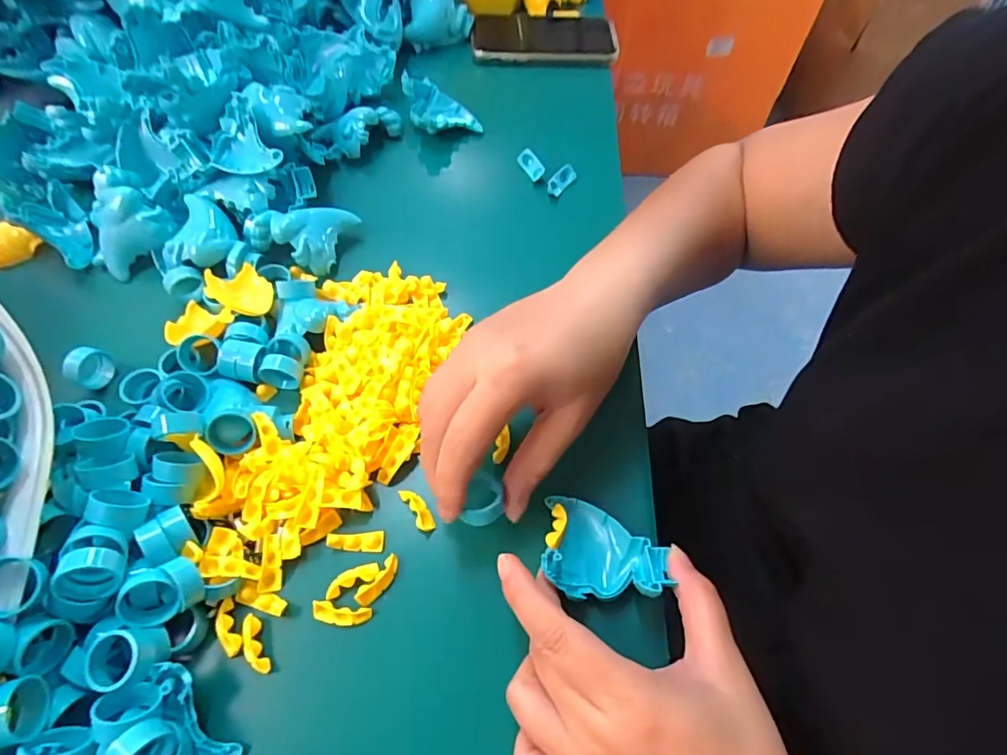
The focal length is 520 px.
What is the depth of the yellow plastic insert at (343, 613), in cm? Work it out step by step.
Edges: (312, 607), (372, 617)
Physical size ≈ 3.2 cm
Apparent size = √((372 - 312)² + (617 - 607)²) = 61 px
Distance from the camera = focal length × physical size / apparent size = 520 × 3.2 / 61 = 27.3 cm
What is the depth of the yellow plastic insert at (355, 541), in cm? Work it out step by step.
Edges: (326, 541), (385, 541)
Physical size ≈ 3.3 cm
Apparent size = 385 - 326 = 59 px
Distance from the camera = focal length × physical size / apparent size = 520 × 3.3 / 59 = 29.1 cm
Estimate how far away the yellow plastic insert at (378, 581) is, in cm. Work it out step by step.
Edges: (398, 557), (356, 602)
Physical size ≈ 3.3 cm
Apparent size = √((398 - 356)² + (602 - 557)²) = 62 px
Distance from the camera = focal length × physical size / apparent size = 520 × 3.3 / 62 = 27.7 cm
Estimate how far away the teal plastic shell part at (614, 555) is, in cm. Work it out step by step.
Edges: (540, 556), (668, 555)
Physical size ≈ 7.0 cm
Apparent size = √((668 - 540)² + (556 - 555)²) = 128 px
Distance from the camera = focal length × physical size / apparent size = 520 × 7.0 / 128 = 28.4 cm
